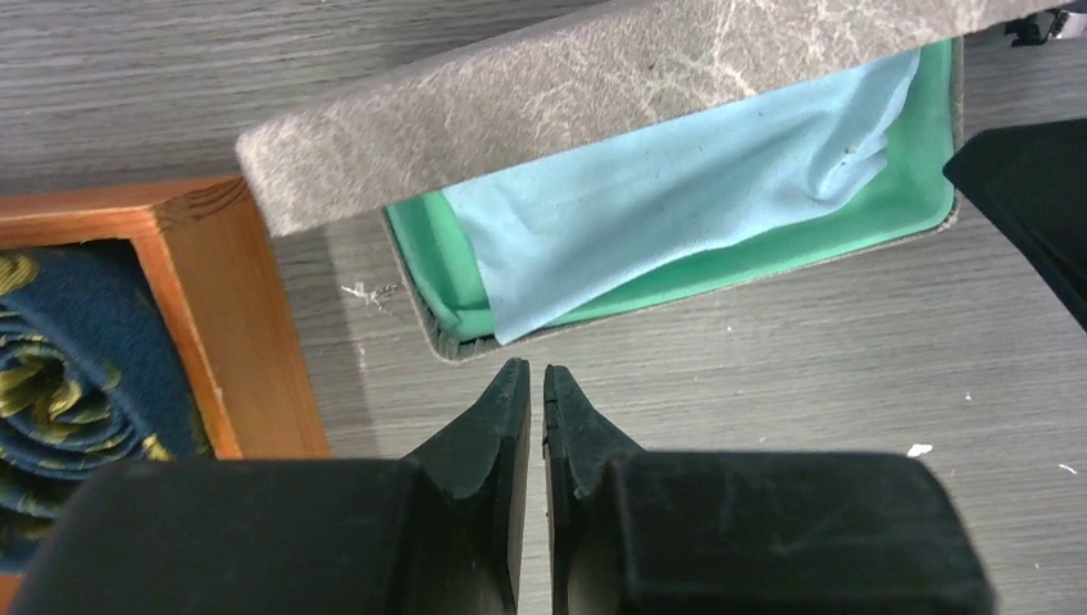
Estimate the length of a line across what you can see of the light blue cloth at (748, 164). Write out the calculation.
Real span ≈ 12.7 cm
Endpoints: (478, 264), (900, 109)
Apparent span = √((900 - 478)² + (264 - 109)²) = 450 px
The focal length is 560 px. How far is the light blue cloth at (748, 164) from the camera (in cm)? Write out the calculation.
Depth = focal length · real span / apparent span = 560 · 12.7 / 450 = 15.8 cm
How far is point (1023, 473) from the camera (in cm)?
21.9
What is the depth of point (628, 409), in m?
0.20
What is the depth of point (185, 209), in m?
0.13
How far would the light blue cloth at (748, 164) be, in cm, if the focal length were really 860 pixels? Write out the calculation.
Depth = focal length · real span / apparent span = 860 · 12.7 / 450 = 24.3 cm
